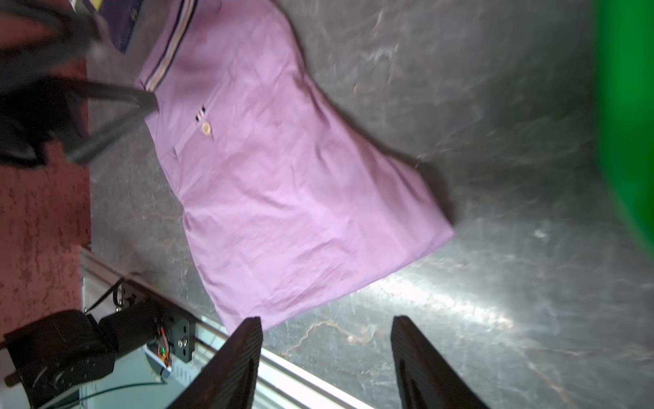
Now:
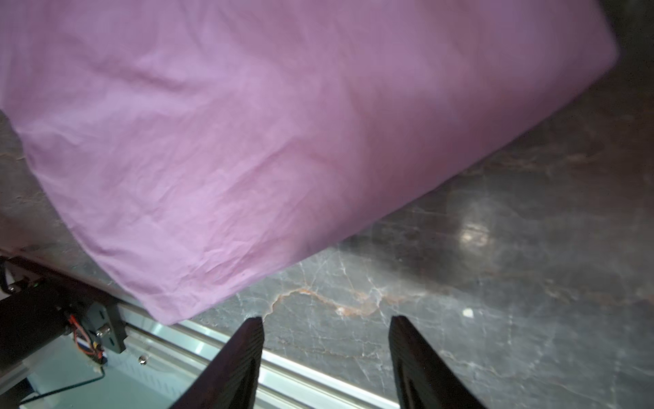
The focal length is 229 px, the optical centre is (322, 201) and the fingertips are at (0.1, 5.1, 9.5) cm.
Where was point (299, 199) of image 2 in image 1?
[334, 267]
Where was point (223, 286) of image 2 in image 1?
[283, 313]
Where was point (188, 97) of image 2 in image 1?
[285, 211]
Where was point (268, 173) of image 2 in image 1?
[319, 252]
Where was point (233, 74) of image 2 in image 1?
[310, 206]
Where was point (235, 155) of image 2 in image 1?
[303, 241]
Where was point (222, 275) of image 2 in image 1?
[284, 305]
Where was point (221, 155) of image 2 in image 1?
[296, 240]
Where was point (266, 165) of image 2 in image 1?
[319, 248]
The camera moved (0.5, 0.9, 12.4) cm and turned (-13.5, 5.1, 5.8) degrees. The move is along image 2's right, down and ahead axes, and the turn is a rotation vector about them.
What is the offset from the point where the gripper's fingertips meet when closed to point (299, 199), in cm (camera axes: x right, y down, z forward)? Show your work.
In image 1: (334, 267)
Lens distortion: small, but non-square pixels can throw off triangulation
Depth ≈ 12.4 cm
Right of the camera = (x - centre x) · depth / focal length = (299 - 322) · 12.4 / 229 = -1.2 cm
Down from the camera = (y - centre y) · depth / focal length = (199 - 201) · 12.4 / 229 = -0.1 cm
Offset = (right, down, depth) - fingertips = (-1.2, -0.1, 12.4) - (0.1, 5.1, 9.5) = (-1.3, -5.2, 2.9) cm
Between the fingers? no
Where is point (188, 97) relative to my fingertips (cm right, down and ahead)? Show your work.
In image 1: (285, 211)
Lens distortion: small
Corrected for the turn = (285, 211) rotated by (13.5, -5.1, -5.8) degrees = (261, 161)
Disparity in x = 261 - 188 = 73 px
Pixels from centre = 261 - 322 = -61 px
Depth = (focal length · move right - pixels from centre · move ahead) / disparity = (229 · 0.5 - (-61) · 12.4) / 73 = (114.5 - (-756.4)) / 73 = 870.9 / 73 = 11.9 cm
Right of the camera ≈ -7.0 cm
Down from the camera ≈ -5.1 cm
Offset = (right, down, depth) - fingertips = (-7.0, -5.1, 11.9) - (0.1, 5.1, 9.5) = (-7.1, -10.2, 2.4) cm
Between the fingers? no
